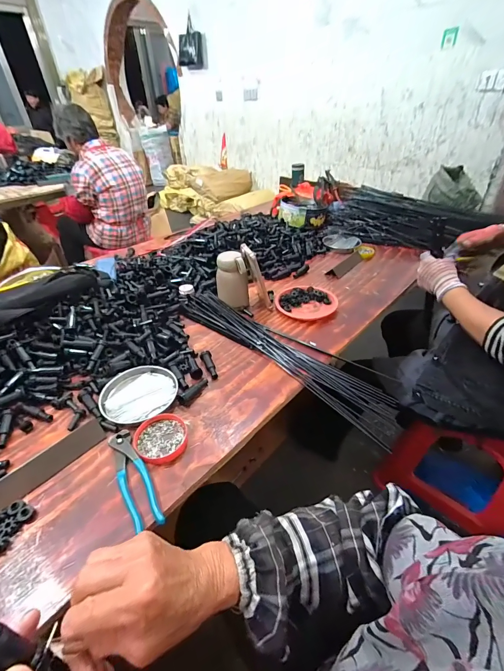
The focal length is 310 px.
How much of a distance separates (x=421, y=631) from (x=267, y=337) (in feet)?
1.72

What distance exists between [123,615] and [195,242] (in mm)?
983

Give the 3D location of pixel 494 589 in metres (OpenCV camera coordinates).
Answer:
(0.141, 0.148, 0.179)

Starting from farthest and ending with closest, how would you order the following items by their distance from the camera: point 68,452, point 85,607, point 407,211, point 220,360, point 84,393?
point 407,211
point 220,360
point 84,393
point 68,452
point 85,607

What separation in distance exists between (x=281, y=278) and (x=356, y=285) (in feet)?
0.73

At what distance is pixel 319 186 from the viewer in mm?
1425

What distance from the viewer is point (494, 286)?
679 millimetres

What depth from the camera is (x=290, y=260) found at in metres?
1.02

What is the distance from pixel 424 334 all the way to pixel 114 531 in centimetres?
93.8

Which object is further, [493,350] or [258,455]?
[258,455]

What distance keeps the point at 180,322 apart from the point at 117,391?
0.24 metres

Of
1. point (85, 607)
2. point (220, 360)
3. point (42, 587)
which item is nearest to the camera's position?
point (85, 607)

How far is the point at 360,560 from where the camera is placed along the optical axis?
297mm

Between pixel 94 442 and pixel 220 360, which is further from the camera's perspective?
pixel 220 360

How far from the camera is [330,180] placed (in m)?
1.55

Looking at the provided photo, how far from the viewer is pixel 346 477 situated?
4.174ft

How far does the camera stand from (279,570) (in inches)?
11.14

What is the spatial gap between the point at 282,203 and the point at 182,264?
1.962ft

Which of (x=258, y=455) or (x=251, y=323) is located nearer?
(x=251, y=323)

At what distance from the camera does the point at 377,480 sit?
3.886ft

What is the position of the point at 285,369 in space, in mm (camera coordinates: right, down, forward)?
(68, 69, 623)

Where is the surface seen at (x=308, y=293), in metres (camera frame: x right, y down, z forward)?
(0.155, -0.115, 0.842)

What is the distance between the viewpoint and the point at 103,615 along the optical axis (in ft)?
0.73
